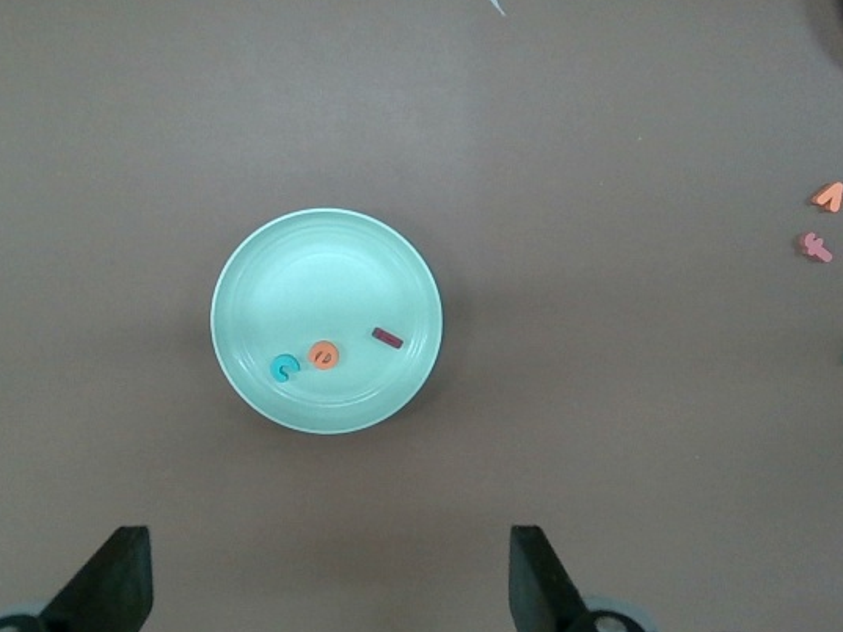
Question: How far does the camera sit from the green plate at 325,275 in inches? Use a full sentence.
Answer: The distance between the lens and the green plate at 325,275 is 21 inches.

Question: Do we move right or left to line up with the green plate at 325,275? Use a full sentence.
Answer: To reach the green plate at 325,275, the hand has to go left.

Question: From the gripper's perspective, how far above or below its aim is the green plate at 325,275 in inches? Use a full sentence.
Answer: In the gripper's frame, the green plate at 325,275 sits relative to its pointing line, up or down, at 2 inches up.

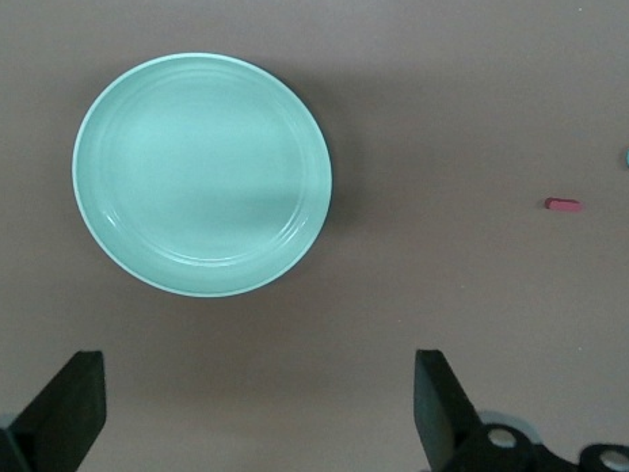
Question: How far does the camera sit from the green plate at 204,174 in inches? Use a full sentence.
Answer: The distance between the lens and the green plate is 17 inches.

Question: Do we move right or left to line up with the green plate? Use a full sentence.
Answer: To reach the green plate, the hand has to go left.

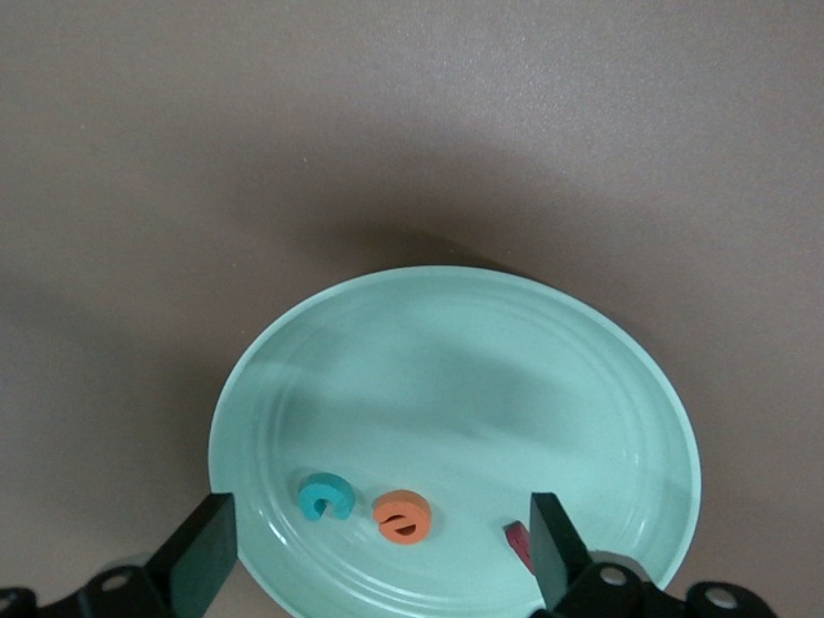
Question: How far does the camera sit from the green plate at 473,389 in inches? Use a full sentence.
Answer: The distance between the lens and the green plate is 8 inches.

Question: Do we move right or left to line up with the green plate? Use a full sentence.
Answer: To reach the green plate, the hand has to go right.

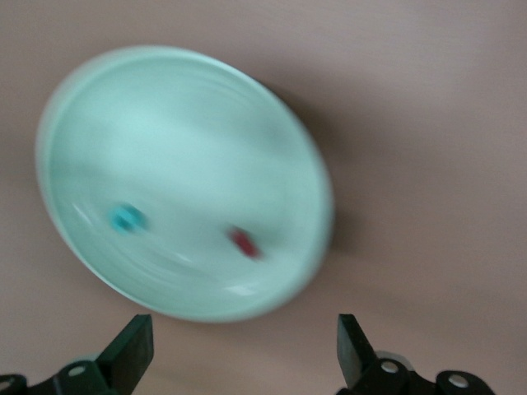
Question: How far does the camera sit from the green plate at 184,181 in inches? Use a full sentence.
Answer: The distance between the lens and the green plate is 9 inches.

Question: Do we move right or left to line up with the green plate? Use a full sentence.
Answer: To reach the green plate, the hand has to go left.

